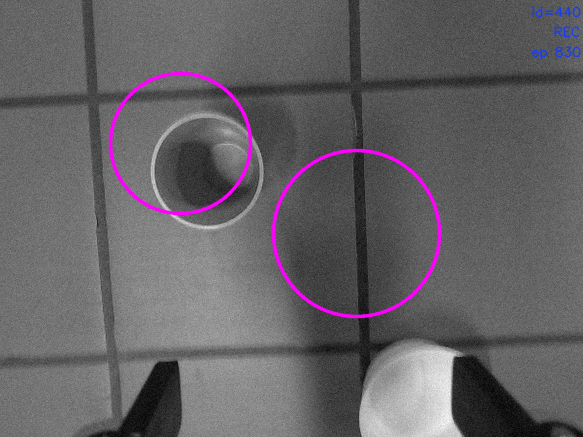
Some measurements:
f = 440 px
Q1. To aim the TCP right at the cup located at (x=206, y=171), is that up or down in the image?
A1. Up.

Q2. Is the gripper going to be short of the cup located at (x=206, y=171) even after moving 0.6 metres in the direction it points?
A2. No.

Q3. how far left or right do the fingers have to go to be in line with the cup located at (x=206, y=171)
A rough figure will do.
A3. Left by 0.08 metres.

